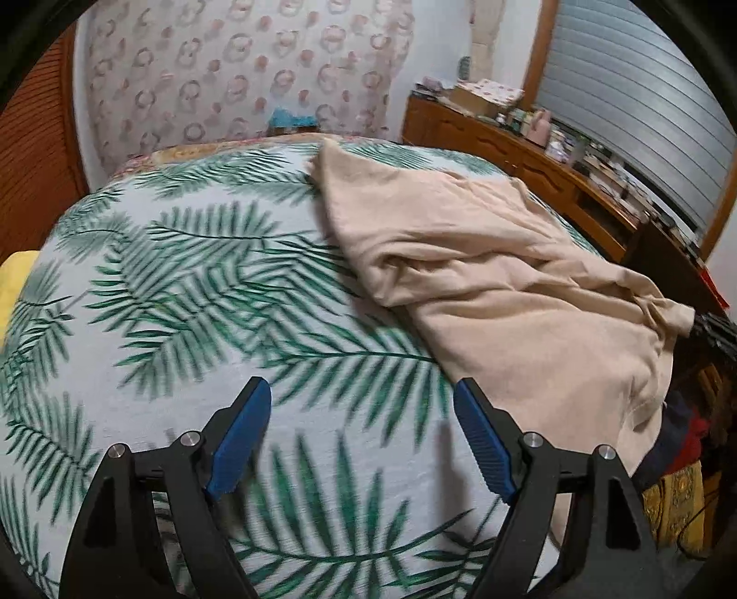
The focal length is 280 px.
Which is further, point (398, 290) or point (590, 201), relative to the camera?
point (590, 201)

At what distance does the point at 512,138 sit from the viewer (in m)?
1.170

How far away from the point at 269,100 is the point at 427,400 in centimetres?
204.7

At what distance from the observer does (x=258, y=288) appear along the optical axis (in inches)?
6.56

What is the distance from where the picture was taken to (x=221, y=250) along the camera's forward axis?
18.3 centimetres

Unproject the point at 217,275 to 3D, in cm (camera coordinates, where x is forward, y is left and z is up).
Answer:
(16.8, 9.4, 2.3)

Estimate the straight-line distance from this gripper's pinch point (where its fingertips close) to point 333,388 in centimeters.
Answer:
1.4

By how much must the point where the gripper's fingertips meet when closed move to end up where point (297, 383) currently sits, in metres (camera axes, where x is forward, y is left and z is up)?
(0.002, 0.031, -0.001)

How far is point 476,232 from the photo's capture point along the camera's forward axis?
0.565 ft

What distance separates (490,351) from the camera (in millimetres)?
143

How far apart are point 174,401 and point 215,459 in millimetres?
67

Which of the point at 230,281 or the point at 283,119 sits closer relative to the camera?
the point at 230,281

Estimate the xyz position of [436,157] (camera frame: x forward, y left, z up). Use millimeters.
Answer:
(394, -118, 243)

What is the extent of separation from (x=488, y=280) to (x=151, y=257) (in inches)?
9.25

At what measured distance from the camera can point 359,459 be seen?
4.46 inches

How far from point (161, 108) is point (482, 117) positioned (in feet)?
6.643

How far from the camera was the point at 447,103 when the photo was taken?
1.459 meters

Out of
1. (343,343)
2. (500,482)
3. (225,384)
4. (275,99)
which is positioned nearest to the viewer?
(500,482)

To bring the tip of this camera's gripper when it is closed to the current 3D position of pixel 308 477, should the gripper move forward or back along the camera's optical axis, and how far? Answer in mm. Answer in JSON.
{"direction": "back", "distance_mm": 26}

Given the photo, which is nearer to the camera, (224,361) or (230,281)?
(224,361)

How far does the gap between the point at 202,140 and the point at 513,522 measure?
2.150m

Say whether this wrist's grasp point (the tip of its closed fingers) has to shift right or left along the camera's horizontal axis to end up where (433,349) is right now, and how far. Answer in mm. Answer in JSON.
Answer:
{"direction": "right", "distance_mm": 40}

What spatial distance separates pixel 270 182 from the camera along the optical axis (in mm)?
257

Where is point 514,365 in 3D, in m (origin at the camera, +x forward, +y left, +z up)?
(0.138, -0.083, -0.030)

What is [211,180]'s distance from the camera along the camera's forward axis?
250 millimetres

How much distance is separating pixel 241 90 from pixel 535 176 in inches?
71.52

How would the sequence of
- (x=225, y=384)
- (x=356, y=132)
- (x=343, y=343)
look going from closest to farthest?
(x=225, y=384) < (x=343, y=343) < (x=356, y=132)
